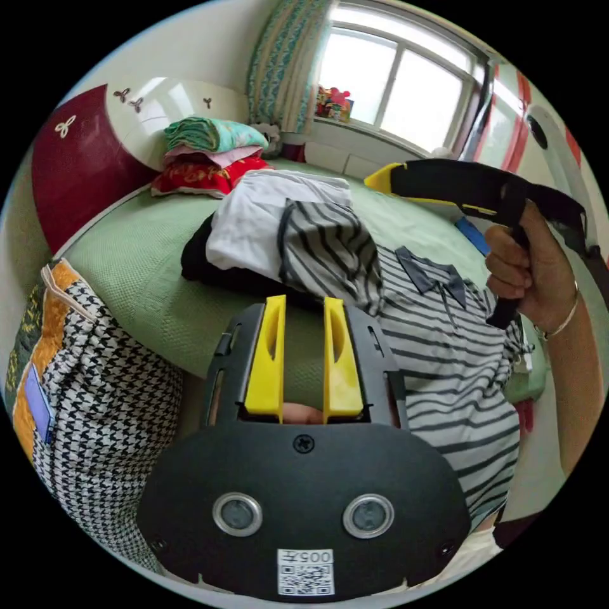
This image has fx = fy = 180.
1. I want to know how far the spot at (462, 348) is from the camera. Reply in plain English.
Its depth is about 26.9 cm.
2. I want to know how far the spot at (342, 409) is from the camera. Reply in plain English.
Its depth is about 6.2 cm.
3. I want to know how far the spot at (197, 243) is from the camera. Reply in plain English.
Its depth is about 20.8 cm.
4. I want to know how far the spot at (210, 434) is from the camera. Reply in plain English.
Its depth is about 4.5 cm.
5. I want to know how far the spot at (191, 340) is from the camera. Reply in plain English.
Its depth is about 21.1 cm.
